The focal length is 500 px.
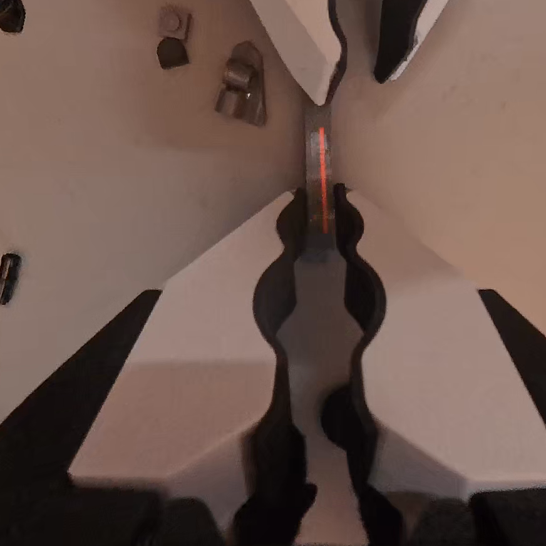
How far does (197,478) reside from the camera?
6.7cm

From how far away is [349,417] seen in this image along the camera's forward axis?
0.168m

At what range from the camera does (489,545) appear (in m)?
0.061

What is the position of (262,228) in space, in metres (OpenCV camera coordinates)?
(-0.001, -0.010, 0.112)

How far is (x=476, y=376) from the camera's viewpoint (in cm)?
7.6

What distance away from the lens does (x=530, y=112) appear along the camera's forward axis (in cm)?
14.2

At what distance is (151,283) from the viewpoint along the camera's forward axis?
0.168 meters

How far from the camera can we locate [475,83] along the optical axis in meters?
0.142

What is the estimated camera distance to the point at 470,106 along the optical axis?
14.4cm

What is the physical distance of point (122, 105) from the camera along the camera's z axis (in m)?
0.156

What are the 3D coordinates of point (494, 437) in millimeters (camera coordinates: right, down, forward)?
(31, 22, 67)
